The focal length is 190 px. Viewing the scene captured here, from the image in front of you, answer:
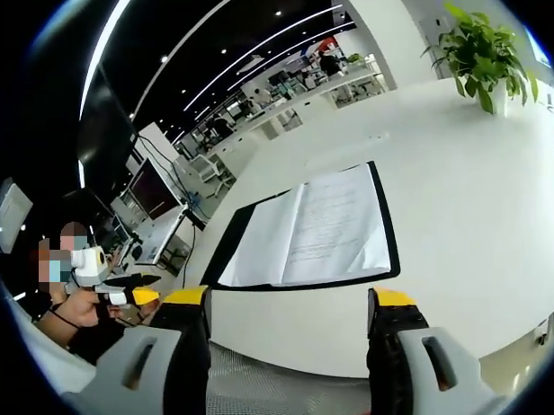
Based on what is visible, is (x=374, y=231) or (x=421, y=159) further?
(x=421, y=159)

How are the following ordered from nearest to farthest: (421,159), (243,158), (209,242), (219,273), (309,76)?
(421,159) < (219,273) < (209,242) < (243,158) < (309,76)

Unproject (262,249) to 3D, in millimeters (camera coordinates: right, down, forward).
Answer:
(-35, 96, 431)

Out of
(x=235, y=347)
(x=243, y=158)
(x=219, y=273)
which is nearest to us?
(x=235, y=347)

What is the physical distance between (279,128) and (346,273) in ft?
11.70

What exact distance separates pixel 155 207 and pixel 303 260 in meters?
0.72

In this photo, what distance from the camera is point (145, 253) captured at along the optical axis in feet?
2.02

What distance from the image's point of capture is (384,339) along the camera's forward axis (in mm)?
73

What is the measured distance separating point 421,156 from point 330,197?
9.76 inches

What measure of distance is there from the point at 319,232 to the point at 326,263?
77mm

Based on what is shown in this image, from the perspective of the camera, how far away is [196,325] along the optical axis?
93 mm

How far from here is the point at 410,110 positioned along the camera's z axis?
0.52 metres

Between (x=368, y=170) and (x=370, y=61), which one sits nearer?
(x=368, y=170)

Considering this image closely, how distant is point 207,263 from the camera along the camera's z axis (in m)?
0.54

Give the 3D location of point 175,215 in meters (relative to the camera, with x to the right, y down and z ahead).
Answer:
(-0.380, 0.028, 0.642)

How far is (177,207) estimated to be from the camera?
65.6 cm

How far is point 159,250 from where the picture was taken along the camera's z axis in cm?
53.3

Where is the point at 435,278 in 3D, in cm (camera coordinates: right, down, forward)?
(20.7, 9.4, 17.1)

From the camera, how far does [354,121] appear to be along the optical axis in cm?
70.5

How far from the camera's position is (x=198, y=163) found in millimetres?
3246

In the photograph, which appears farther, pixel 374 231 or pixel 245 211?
pixel 245 211

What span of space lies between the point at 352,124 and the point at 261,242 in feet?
2.00

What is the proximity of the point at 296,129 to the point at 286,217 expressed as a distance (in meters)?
0.84
